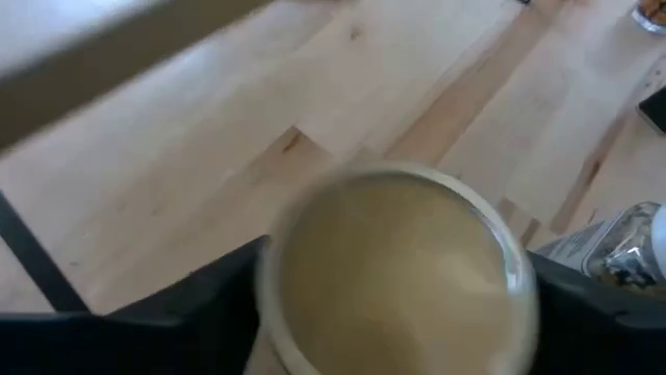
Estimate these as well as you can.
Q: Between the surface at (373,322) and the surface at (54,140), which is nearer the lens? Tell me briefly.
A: The surface at (373,322), it seems.
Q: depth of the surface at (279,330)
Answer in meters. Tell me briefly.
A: Maybe 0.068 metres.
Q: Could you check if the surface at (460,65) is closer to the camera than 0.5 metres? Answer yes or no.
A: yes
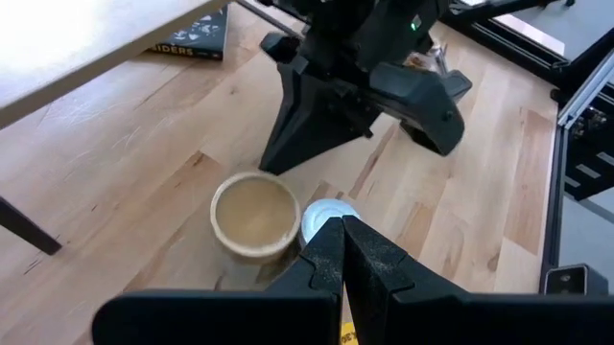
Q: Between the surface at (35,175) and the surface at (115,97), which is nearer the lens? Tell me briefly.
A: The surface at (35,175), it seems.
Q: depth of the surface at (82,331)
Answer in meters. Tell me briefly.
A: Maybe 0.236 metres.
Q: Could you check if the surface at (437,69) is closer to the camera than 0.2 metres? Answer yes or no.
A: no
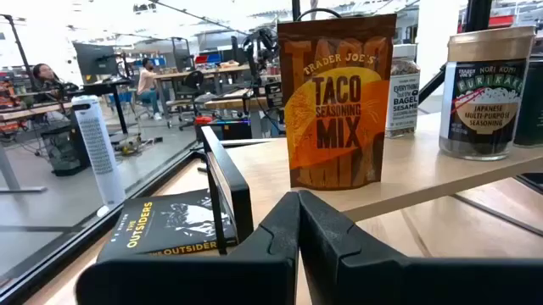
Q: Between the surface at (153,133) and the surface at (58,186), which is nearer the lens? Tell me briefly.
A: The surface at (58,186), it seems.
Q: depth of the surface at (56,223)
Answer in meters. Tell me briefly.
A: Maybe 2.201 metres.
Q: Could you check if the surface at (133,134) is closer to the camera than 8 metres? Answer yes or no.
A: yes
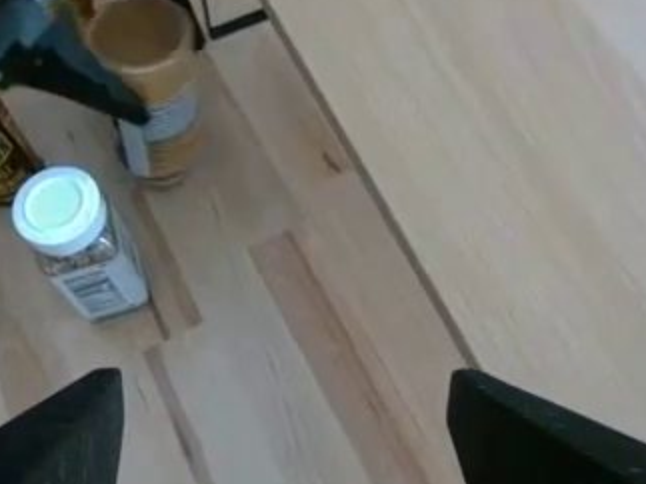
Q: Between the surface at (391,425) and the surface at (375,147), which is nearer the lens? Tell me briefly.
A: The surface at (375,147), it seems.
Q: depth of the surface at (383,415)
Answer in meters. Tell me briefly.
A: Maybe 0.369 metres.
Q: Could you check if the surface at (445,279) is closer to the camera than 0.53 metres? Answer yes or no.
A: yes
